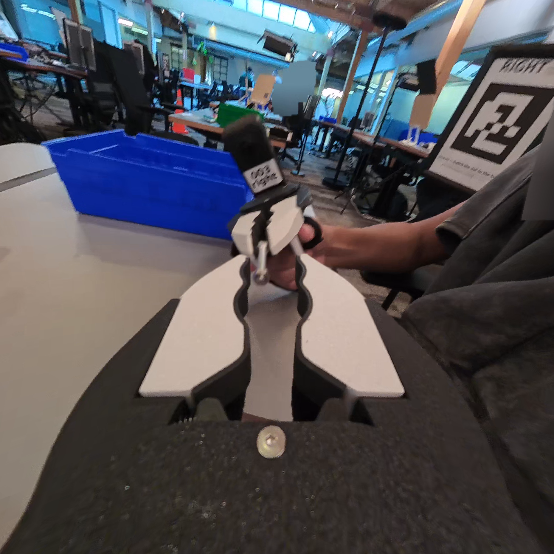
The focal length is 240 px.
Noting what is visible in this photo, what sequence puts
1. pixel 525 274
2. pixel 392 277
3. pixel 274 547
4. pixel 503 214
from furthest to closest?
pixel 392 277
pixel 503 214
pixel 525 274
pixel 274 547

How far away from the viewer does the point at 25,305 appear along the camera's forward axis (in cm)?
23.9

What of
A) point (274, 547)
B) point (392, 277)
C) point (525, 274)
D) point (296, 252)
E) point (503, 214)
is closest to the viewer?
point (274, 547)

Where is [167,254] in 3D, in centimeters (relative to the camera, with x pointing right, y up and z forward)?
(-16.4, 3.5, 35.5)

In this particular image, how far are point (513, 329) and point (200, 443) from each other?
1.040 feet

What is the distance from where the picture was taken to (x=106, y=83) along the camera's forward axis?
9.131 ft

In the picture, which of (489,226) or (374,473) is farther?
(489,226)

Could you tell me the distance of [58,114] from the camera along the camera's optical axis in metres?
3.526

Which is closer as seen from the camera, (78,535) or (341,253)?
(78,535)

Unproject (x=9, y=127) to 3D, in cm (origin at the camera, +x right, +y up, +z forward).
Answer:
(-259.8, 145.8, 229.2)

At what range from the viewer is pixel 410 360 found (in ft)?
0.232

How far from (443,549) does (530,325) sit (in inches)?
11.46

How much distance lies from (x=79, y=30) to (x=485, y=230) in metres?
3.367

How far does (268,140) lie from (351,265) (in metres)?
0.251

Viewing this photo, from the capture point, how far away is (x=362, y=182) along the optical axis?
328.3 centimetres

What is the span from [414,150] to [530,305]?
7.238ft

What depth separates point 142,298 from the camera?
0.909 ft

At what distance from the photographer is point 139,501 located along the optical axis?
0.041 meters

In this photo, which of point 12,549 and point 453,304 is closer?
point 12,549

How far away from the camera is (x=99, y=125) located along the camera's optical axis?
303.1 cm

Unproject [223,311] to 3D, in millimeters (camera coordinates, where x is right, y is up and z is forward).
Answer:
(-20, -12, 87)

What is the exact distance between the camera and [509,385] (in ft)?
0.769

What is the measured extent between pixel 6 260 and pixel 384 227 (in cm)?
54.0
